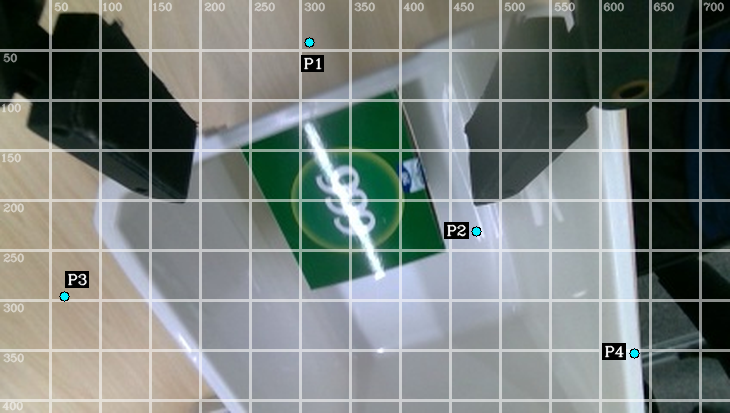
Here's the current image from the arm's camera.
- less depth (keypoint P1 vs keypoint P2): keypoint P1
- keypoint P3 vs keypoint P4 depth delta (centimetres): 12.8
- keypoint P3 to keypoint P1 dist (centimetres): 27.7
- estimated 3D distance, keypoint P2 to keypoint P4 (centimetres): 11.8
